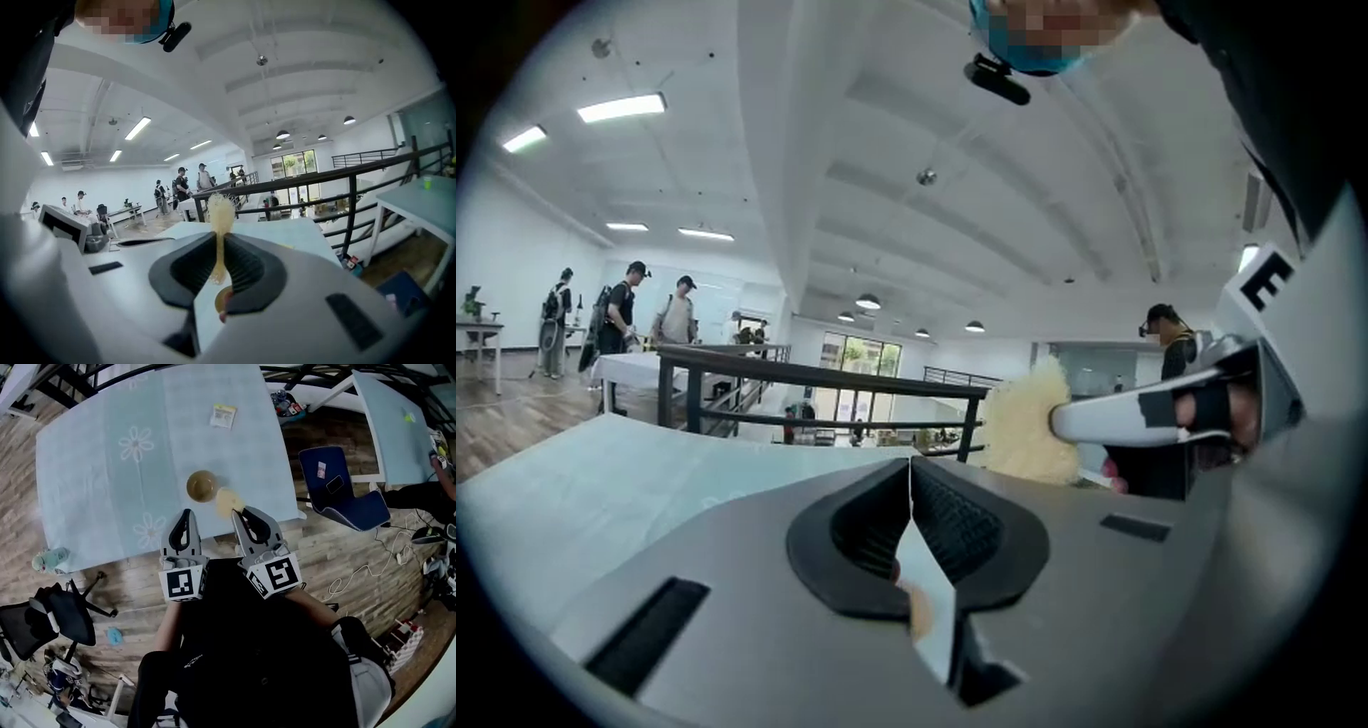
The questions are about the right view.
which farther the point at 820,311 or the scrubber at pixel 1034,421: the point at 820,311
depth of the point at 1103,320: 3.7 meters
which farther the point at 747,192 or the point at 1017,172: the point at 747,192
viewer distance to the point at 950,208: 3.0 meters
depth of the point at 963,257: 4.4 meters
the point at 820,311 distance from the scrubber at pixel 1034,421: 6.8 meters
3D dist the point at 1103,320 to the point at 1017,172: 3.7 meters
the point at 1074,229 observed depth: 2.7 meters
